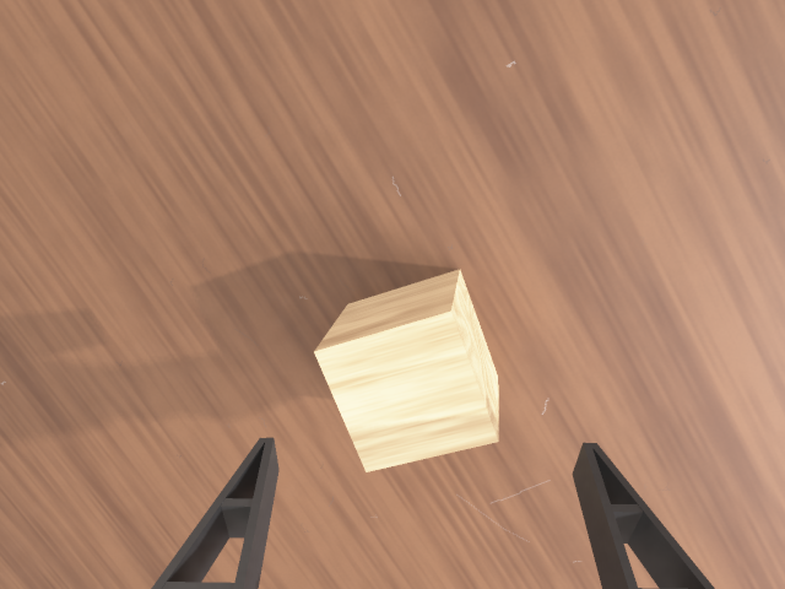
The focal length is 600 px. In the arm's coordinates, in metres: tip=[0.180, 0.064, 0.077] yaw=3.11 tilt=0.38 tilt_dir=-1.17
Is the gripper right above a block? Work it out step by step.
Block: at (412, 373)
Going straight down, the gripper lands at: (433, 423)
Error right in the image ≈ -0.005 m
Error up in the image ≈ 0.013 m
Image right, in the arm's axes = (cos(yaw), sin(yaw)) = (cos(3.11), sin(3.11)) = (-1.000, 0.032)
Image up, in the arm's axes = (-sin(yaw), cos(yaw)) = (-0.032, -1.000)
Move = error right × image right + error up × image up = -0.005 × (-1.000, 0.032) + 0.013 × (-0.032, -1.000) = (0.005, -0.013) m
Goal = tip + move = (0.180, 0.064) + (0.005, -0.013) = (0.185, 0.051) m
Distance to move = √(0.005² + (-0.013)²) = 0.014 m
Lined up (within 0.02 m)? 0.014 < 0.02, so yes
